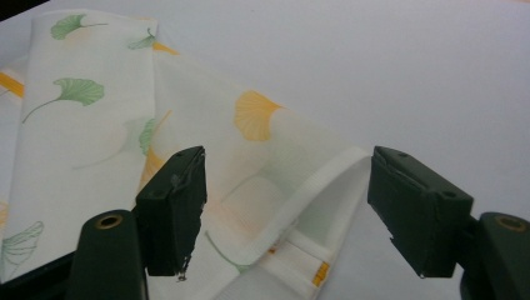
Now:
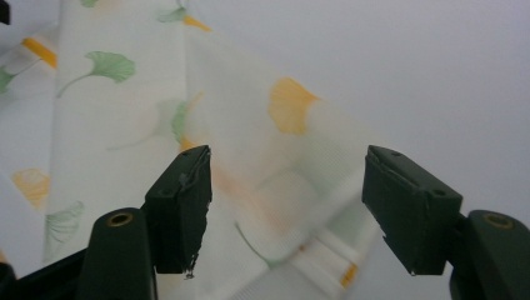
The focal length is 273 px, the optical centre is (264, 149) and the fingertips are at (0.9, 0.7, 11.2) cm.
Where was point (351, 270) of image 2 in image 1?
[325, 269]
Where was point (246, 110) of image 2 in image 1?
[214, 123]
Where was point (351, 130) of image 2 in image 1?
[316, 135]
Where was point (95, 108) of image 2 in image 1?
[62, 130]
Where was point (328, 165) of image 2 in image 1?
[294, 168]
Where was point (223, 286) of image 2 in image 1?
[194, 296]
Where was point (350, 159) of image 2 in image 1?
[315, 160]
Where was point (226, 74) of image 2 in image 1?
[194, 92]
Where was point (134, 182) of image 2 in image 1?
[99, 199]
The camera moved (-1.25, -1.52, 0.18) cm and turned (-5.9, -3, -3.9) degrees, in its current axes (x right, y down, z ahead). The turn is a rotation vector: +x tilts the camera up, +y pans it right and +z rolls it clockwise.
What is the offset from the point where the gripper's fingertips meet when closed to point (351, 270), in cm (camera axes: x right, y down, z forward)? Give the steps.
Same point in image 1: (325, 269)
Lens distortion: small
Without the rotation = (325, 269) rotated by (5.9, 3, 3.9) degrees = (330, 242)
Parallax in y = 242 - 270 = -28 px
Pixels from centre = 242 - 149 = 93 px
Depth = (focal length * move down - pixels from centre * move ahead) / parallax = (273 * (-1.52) - 93 * 0.18) / (-28) = (-414.96 - 16.74) / (-28) = -431.7 / (-28) = 15.4 cm
Right of the camera = (x - centre x) * depth / focal length = (351 - 264) * 15.4 / 273 = 4.9 cm
Down from the camera = (y - centre y) * depth / focal length = (270 - 149) * 15.4 / 273 = 6.8 cm
From the fingertips = (right, down, depth) - fingertips = (4.9, 6.8, 15.4) - (0.9, 0.7, 11.2) = (4.0, 6.1, 4.2) cm
Is that point where the fingertips would close? no
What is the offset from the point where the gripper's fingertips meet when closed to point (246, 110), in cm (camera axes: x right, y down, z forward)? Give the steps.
Same point in image 1: (214, 123)
Lens distortion: small
Without the rotation = (214, 123) rotated by (5.9, 3, 3.9) degrees = (231, 92)
Parallax in y = 92 - 110 = -18 px
Pixels from centre = 92 - 149 = -57 px
Depth = (focal length * move down - pixels from centre * move ahead) / parallax = (273 * (-1.52) - (-57) * 0.18) / (-18) = (-414.96 - (-10.26)) / (-18) = -404.7 / (-18) = 22.5 cm
Right of the camera = (x - centre x) * depth / focal length = (246 - 264) * 22.5 / 273 = -1.5 cm
Down from the camera = (y - centre y) * depth / focal length = (110 - 149) * 22.5 / 273 = -3.2 cm
From the fingertips = (right, down, depth) - fingertips = (-1.5, -3.2, 22.5) - (0.9, 0.7, 11.2) = (-2.4, -3.9, 11.3) cm
Is that point where the fingertips would close? no
